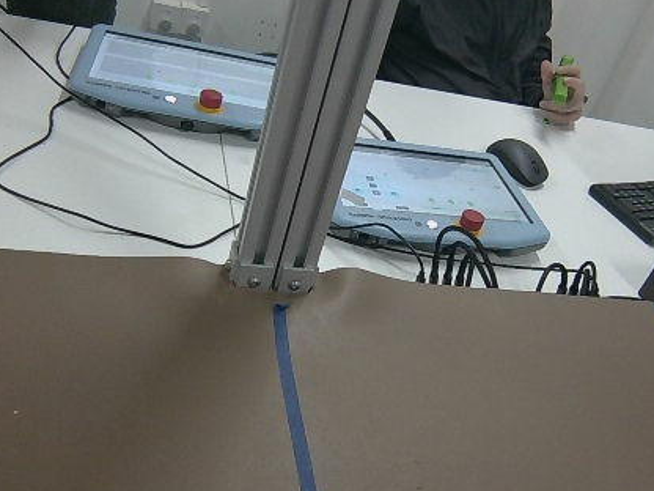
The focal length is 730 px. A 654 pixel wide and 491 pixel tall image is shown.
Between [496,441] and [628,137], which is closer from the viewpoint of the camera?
[496,441]

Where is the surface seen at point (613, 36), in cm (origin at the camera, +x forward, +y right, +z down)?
(241.1, 95.1, -69.1)

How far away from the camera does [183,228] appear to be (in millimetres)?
807

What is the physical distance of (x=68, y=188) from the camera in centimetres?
81.4

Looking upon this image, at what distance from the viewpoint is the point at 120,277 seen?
55.4 cm

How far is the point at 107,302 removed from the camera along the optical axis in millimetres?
532

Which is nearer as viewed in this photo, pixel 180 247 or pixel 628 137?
pixel 180 247

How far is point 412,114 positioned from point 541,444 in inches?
30.37

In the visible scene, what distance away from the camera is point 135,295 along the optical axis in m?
0.545

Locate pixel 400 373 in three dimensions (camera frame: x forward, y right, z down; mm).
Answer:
(545, 55, 97)

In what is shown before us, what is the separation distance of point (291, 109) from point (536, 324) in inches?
11.92

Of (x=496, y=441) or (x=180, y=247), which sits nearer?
(x=496, y=441)

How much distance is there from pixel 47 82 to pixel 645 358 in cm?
80.0

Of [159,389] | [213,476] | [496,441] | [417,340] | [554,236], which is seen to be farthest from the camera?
[554,236]

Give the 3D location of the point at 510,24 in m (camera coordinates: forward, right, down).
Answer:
(1.531, 0.382, -0.460)

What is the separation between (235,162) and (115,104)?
0.531 ft

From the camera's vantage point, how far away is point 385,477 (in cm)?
46.4

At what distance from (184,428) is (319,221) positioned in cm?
18.2

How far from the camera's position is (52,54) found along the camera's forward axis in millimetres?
1055

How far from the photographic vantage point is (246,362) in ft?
1.692

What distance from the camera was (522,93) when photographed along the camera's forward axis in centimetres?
153.9

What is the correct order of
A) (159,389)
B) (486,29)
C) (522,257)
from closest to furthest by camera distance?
(159,389), (522,257), (486,29)

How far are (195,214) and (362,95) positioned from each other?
0.384 m
